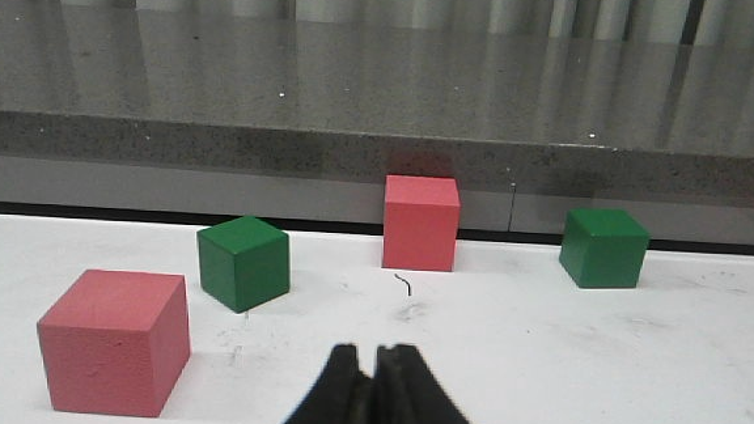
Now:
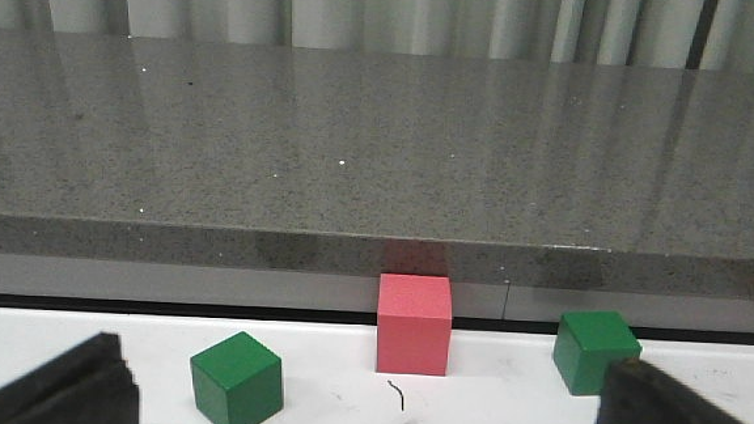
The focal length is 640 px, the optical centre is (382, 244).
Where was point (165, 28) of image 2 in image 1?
[171, 5]
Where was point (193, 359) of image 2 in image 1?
[200, 233]
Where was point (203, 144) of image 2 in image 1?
[209, 74]
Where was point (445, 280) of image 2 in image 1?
[452, 181]
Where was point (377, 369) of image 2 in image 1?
[383, 265]
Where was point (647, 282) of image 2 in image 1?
[653, 183]
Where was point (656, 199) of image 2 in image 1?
[659, 119]
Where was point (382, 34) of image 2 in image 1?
[384, 11]
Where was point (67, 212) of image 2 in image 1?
[74, 110]
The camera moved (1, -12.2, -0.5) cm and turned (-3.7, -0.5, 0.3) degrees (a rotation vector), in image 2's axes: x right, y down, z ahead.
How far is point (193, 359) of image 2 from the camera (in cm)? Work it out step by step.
In image 1: (200, 233)
Lens distortion: small
Corrected for the turn = (200, 233) rotated by (3.7, 0.5, -0.3) degrees = (205, 193)
Disparity in y = 193 − 359 = -166 px
Pixels from centre = 193 − 244 = -51 px
Depth = (focal length × move down − pixels from centre × move ahead) / disparity = (640 × (-12.2) − (-51) × (-0.5)) / (-166) = (-7808 − 25.5) / (-166) = -7833.5 / (-166) = 47.2 cm
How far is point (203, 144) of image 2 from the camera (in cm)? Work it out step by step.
In image 1: (209, 74)
Lens distortion: small
Corrected for the turn = (209, 74) rotated by (3.7, 0.5, -0.3) degrees = (211, 30)
Disparity in y = 30 − 144 = -114 px
Pixels from centre = 30 − 244 = -214 px
Depth = (focal length × move down − pixels from centre × move ahead) / disparity = (640 × (-12.2) − (-214) × (-0.5)) / (-114) = (-7808 − 107) / (-114) = -7915 / (-114) = 69.4 cm
